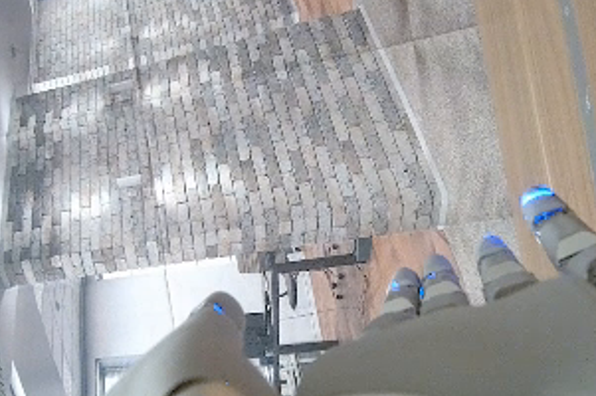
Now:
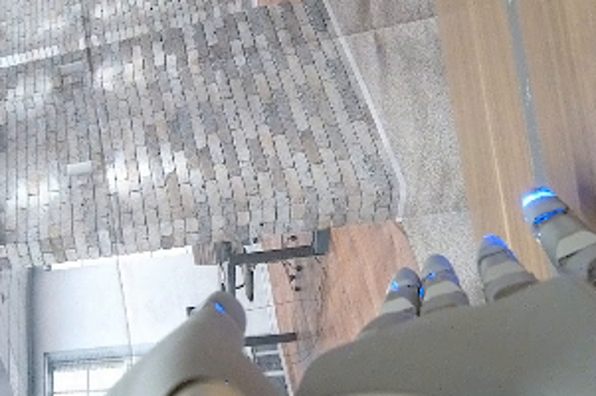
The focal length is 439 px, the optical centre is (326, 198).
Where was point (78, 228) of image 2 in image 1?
[128, 239]
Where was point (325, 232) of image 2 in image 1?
[367, 241]
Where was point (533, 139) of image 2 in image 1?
[593, 147]
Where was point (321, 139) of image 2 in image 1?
[361, 149]
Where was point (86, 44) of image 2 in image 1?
[135, 64]
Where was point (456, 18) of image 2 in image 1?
[501, 28]
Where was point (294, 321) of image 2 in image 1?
[337, 329]
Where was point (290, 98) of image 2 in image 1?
[330, 109]
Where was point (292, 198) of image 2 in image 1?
[333, 208]
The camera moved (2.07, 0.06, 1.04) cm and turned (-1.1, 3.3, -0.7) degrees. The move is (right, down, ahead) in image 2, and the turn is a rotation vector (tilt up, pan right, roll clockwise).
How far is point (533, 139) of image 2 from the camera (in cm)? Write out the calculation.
Same point in image 1: (593, 147)
Lens distortion: small
Corrected for the turn = (593, 147) rotated by (1.1, -3.3, 0.7) degrees = (561, 143)
Shift in x = 561 - 533 = 28 px
Pixels from centre = 561 - 326 = 235 px
Depth = (focal length * move right - pixels from centre * move ahead) / shift = (439 * 2.07 - 235 * 1.04) / 28 = (908.73 - 244.4) / 28 = 664.33 / 28 = 23.7 cm
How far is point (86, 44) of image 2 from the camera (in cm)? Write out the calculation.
Same point in image 1: (135, 64)
Lens distortion: small, but non-square pixels can throw off triangulation
Depth by eye: about 62.6 cm
